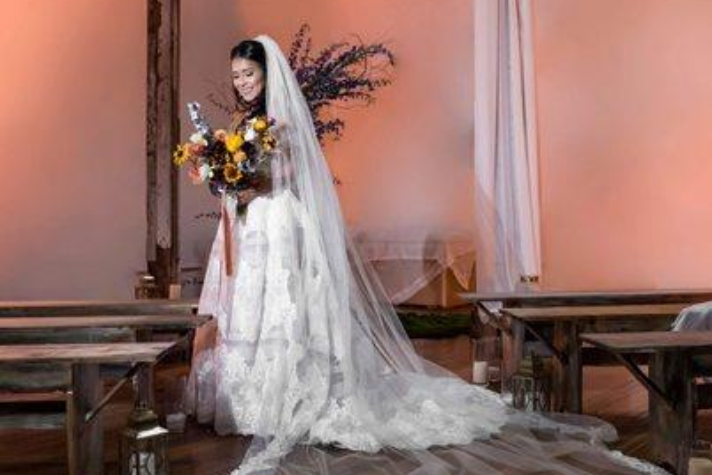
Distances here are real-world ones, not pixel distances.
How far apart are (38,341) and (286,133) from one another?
1357 millimetres

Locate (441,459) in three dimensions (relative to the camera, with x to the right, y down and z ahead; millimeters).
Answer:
(298, 771, 2570)

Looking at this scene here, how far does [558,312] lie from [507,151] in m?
2.01

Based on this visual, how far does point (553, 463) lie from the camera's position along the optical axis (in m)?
2.48

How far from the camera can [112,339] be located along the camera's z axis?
114 inches

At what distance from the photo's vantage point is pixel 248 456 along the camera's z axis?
2.69 meters

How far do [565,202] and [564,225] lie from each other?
0.19m

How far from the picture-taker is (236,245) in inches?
138

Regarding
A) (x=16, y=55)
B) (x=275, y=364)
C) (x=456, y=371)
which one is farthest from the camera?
(x=16, y=55)

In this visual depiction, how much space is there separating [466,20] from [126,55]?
2978 mm

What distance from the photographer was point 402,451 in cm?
270

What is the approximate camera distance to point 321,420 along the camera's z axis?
2954 mm

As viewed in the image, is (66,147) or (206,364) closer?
(206,364)

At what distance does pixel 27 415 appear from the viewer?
2.53 meters

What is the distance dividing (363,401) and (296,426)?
0.31 m

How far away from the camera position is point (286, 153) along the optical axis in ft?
11.2

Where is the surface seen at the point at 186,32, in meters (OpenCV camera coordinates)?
(-1.39, -1.68, 6.19)

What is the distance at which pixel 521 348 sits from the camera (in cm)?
344

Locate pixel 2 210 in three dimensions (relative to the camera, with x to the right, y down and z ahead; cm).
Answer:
(-258, -20, 549)

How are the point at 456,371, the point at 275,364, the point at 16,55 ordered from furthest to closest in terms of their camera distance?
the point at 16,55, the point at 456,371, the point at 275,364

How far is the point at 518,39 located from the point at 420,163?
2.17 meters

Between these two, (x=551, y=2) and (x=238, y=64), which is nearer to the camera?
(x=238, y=64)

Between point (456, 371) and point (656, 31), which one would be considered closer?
point (456, 371)
